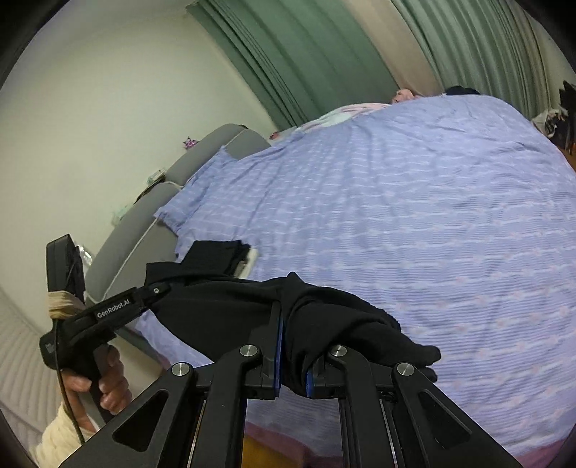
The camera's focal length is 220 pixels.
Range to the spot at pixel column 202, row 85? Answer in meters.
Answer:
The depth is 1.862 meters.
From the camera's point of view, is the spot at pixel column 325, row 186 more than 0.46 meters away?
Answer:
Yes.
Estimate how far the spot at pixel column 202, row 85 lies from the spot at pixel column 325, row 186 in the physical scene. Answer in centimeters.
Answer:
About 205.2 centimeters, straight-line.
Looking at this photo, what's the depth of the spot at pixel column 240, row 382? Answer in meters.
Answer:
Approximately 0.058 meters.
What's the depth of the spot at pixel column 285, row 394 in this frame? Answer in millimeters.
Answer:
About 370 millimeters.
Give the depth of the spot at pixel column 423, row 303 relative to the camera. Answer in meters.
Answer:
About 0.357 meters from the camera.
